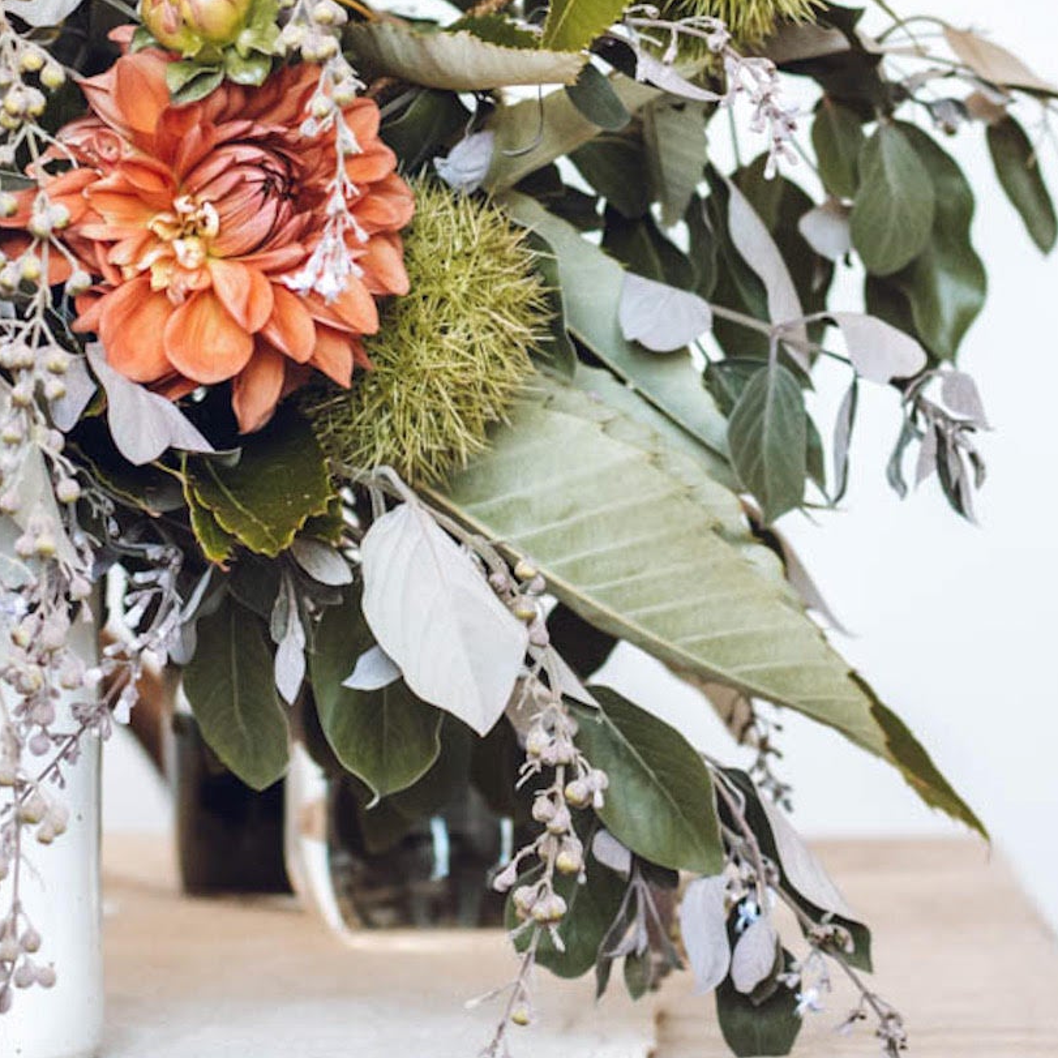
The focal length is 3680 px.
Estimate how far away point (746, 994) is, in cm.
105.8
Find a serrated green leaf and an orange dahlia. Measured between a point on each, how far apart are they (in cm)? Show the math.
Serrated green leaf: at (671, 565), depth ≈ 101.0 cm
Orange dahlia: at (230, 231), depth ≈ 98.9 cm
Gap across the image ≈ 15.0 cm
Depth gap = 101.0 − 98.9 = 2.1 cm
Straight-line distance = √(gap across the image² + depth gap²) = √(15.0² + 2.1²) = 15.1 cm
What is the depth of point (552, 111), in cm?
105.1
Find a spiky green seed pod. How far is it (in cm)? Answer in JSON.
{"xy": [444, 343], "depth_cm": 101.8}
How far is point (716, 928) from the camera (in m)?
1.031
